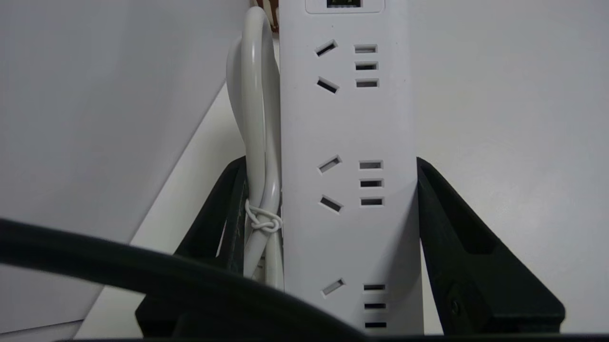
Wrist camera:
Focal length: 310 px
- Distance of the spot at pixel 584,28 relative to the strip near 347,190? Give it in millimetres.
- 331 millimetres.
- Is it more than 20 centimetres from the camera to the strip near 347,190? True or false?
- False.
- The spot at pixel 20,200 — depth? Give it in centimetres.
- 17.4 centimetres.
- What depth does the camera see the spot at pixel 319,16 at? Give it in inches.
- 4.4 inches.
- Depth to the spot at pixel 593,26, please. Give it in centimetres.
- 28.0 centimetres.
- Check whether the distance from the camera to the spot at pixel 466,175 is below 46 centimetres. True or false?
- True.
